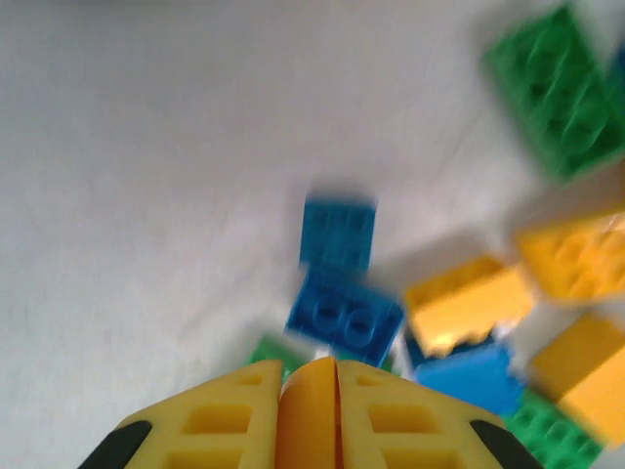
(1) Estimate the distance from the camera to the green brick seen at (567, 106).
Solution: Roughly 151 millimetres.
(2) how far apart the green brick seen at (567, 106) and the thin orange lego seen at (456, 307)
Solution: ~91 millimetres
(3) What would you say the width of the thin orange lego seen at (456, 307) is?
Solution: I'd say 34 millimetres.
